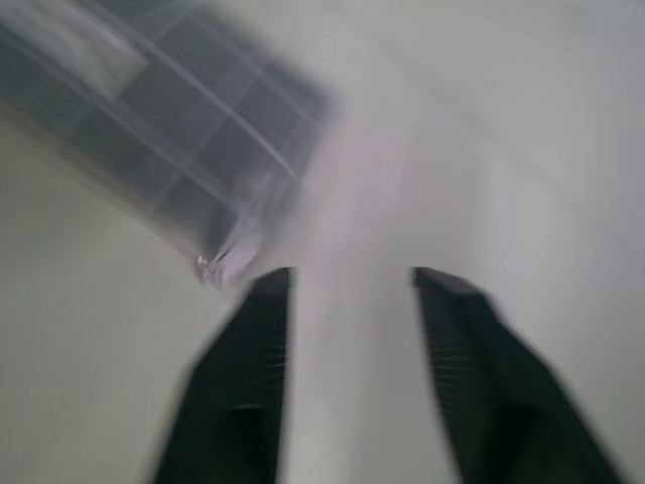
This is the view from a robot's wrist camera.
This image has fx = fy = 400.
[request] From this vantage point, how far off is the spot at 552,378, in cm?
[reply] about 6.4 cm
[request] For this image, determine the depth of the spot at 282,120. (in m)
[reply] about 0.219 m
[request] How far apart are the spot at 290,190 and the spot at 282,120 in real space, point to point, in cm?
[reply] about 4.2 cm
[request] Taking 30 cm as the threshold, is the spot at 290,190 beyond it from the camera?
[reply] no
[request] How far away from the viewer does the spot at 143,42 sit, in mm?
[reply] about 198 mm
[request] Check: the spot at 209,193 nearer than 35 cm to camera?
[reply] yes
